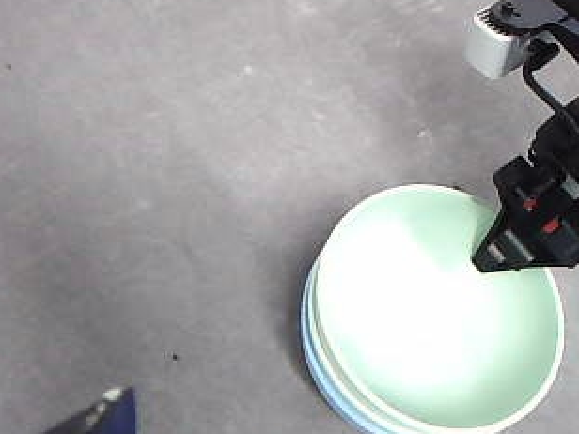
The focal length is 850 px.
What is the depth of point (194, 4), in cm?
63.9
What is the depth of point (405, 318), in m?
0.528
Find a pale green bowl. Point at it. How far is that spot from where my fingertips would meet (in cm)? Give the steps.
Where the fingertips would meet: pixel (385, 415), depth ~ 13.3 cm
Pale green bowl: pixel (450, 346), depth ~ 51.5 cm
Forward = object depth - fingertip depth = 51.5 - 13.3 = 38.2 cm
Right of the fingertips ~ 3.9 cm
Down from the fingertips ~ 3.6 cm
Total distance = sqrt(forward**2 + right**2 + down**2) = sqrt(38.2**2 + 3.9**2 + 3.6**2) = 38.6 cm
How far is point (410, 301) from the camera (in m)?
0.535
